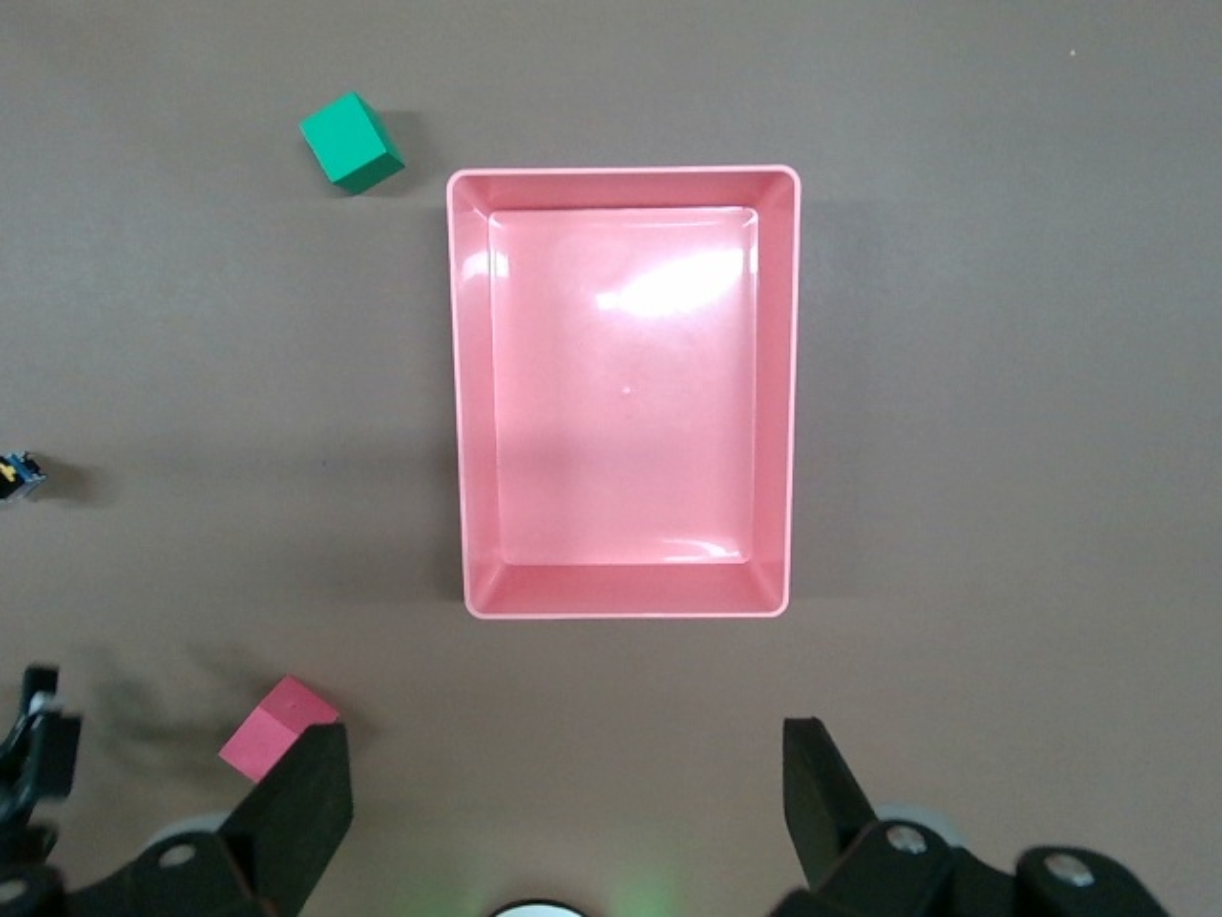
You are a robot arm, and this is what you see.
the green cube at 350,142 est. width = 2.2 inches
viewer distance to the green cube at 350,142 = 21.3 inches
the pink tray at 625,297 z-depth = 23.8 inches
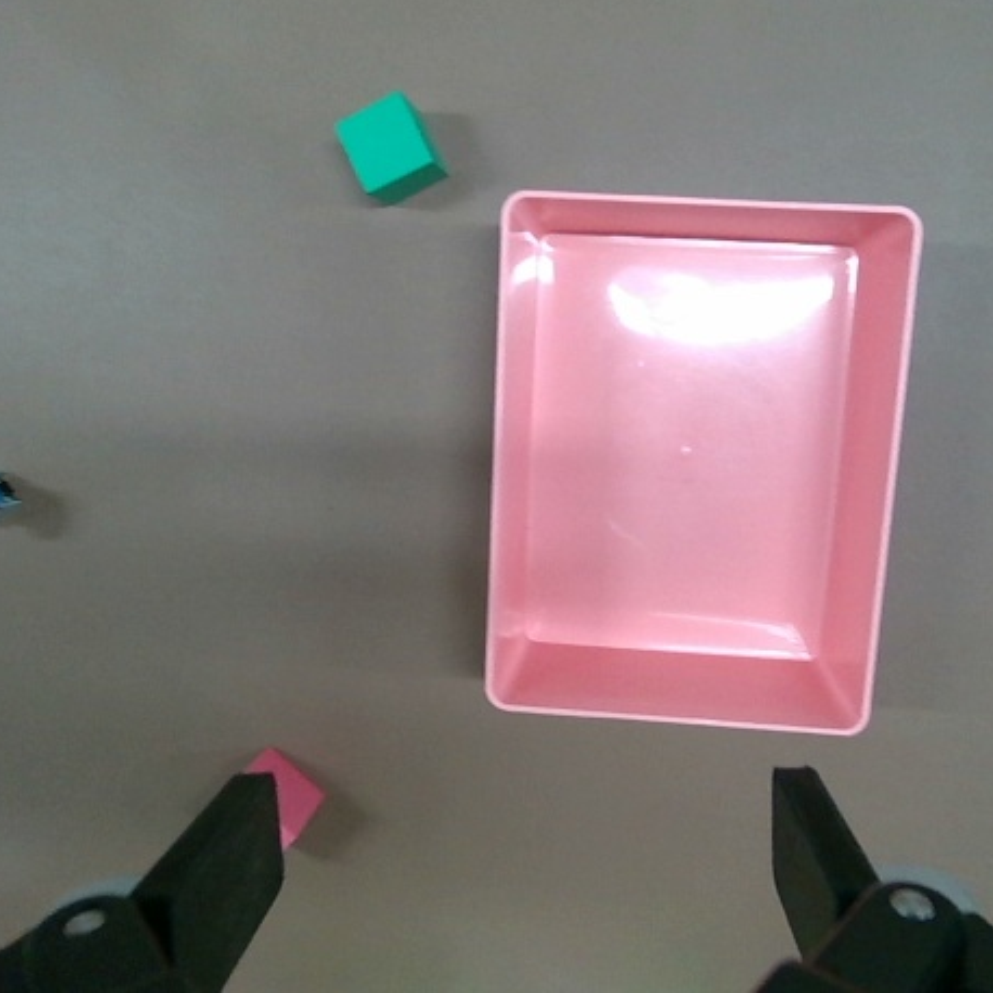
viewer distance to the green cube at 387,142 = 21.0 inches
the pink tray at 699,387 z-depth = 23.3 inches
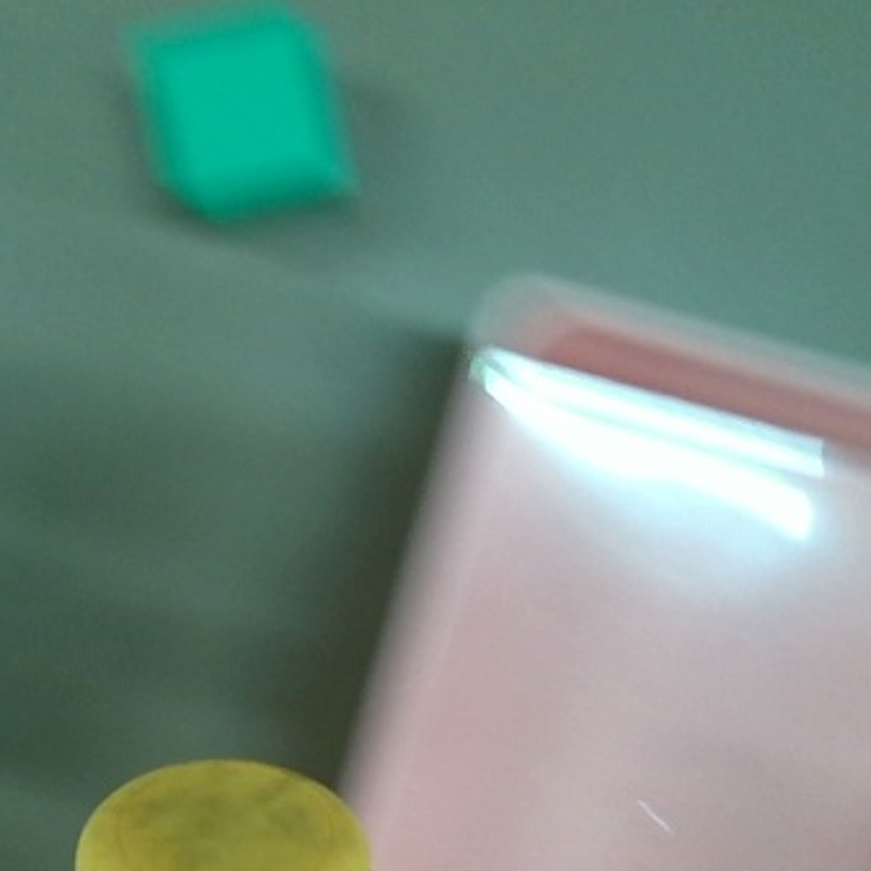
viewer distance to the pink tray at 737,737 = 14.1 inches
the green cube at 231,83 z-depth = 11.3 inches
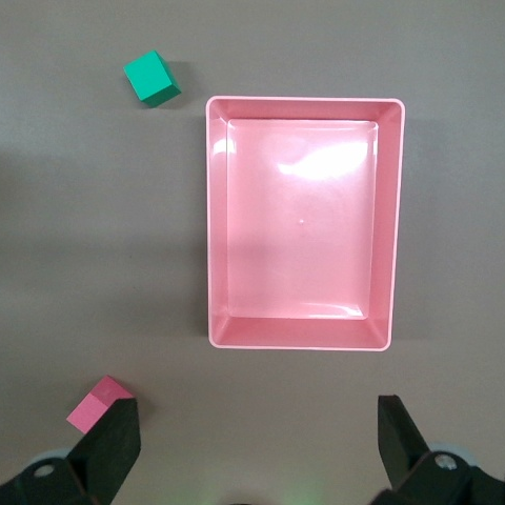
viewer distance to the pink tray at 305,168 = 23.4 inches
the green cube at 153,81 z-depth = 20.9 inches
